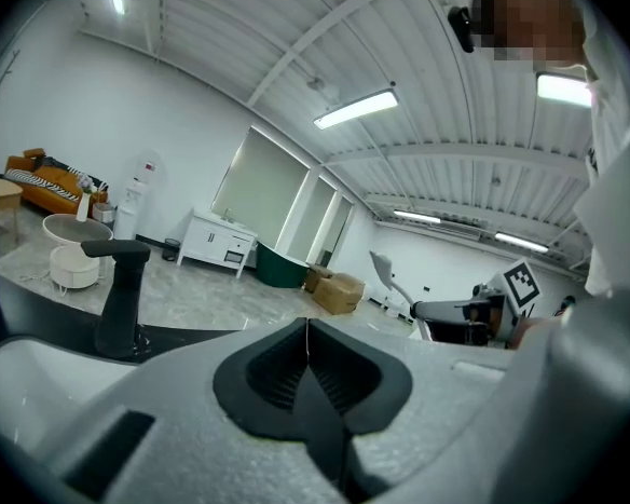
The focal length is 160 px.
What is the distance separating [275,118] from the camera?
2.316 meters

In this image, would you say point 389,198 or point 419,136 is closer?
point 419,136

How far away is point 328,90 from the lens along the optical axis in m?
1.535

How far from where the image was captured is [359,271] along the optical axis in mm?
5600

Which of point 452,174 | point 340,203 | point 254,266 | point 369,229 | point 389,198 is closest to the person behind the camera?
point 452,174

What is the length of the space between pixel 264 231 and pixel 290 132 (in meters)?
2.045

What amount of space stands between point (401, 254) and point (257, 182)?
14.497ft

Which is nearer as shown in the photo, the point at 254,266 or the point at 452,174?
the point at 452,174

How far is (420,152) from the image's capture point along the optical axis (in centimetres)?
186.5

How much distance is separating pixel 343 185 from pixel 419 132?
8.647 feet

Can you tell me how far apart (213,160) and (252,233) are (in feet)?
4.761

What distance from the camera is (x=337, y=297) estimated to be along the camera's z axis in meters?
2.890

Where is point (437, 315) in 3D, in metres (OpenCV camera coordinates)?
(0.155, 0.083, 0.176)

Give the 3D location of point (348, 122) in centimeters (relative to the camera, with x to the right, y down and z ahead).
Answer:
(54.4, -197.2, 205.1)

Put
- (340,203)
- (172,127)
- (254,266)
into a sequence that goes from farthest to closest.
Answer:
(340,203), (254,266), (172,127)

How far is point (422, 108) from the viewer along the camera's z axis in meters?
1.292

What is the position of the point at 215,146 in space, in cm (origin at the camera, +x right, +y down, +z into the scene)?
(-166.3, -175.4, 213.0)

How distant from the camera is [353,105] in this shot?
137.8 cm

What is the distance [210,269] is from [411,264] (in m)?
4.964

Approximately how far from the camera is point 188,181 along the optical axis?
6.770ft

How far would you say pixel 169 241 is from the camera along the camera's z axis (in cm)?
191.8

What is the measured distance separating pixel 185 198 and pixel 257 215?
136.2 centimetres
